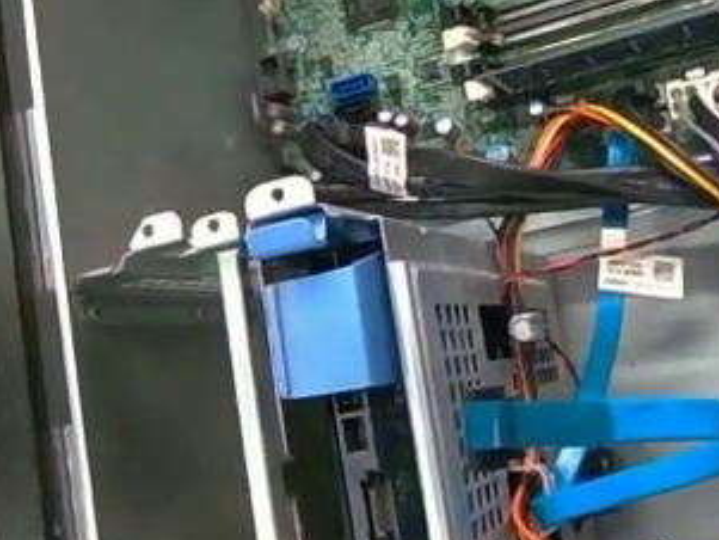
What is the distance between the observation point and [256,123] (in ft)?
1.19

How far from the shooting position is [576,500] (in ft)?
0.77

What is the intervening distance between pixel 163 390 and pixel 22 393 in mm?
70

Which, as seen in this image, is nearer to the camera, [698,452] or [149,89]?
[698,452]

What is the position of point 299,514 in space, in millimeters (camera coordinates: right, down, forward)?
(-13, 55, 213)

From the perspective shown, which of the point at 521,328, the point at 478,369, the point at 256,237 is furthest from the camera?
the point at 521,328

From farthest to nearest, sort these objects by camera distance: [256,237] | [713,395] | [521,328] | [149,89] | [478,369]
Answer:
[713,395] → [149,89] → [521,328] → [478,369] → [256,237]

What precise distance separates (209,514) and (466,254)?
0.375ft

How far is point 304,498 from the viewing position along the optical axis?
0.699 feet

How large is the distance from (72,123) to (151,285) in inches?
1.89

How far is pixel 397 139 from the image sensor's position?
0.27 metres

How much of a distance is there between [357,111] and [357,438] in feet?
0.57

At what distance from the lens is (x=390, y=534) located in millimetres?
207

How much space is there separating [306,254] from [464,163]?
0.08 meters

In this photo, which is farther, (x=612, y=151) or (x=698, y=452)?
(x=612, y=151)

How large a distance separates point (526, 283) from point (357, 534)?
0.372 feet

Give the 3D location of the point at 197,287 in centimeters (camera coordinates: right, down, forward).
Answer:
(-5.1, 0.6, 30.1)

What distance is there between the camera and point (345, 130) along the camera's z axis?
1.192 feet

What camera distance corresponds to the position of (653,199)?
0.27 meters

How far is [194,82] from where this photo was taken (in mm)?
324

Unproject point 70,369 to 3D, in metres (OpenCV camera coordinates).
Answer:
(-0.067, 0.023, 0.225)

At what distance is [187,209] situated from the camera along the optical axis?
0.30m

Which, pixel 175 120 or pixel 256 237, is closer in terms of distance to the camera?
pixel 256 237
